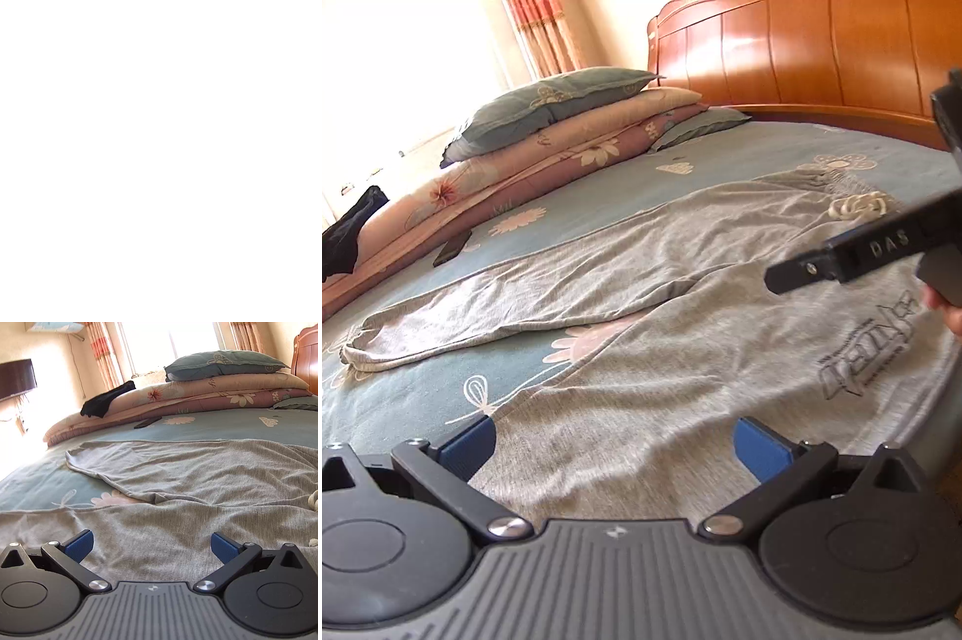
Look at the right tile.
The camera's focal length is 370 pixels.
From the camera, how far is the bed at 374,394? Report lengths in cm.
The camera is 38.7 cm from the bed at 374,394.
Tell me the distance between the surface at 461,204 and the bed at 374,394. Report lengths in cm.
67.5 cm or so.
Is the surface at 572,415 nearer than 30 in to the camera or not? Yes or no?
yes
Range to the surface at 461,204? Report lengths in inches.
Somewhere near 35.2 in.
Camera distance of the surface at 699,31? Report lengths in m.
1.130 m or so.
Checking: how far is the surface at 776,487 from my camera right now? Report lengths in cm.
The depth is 6.9 cm.
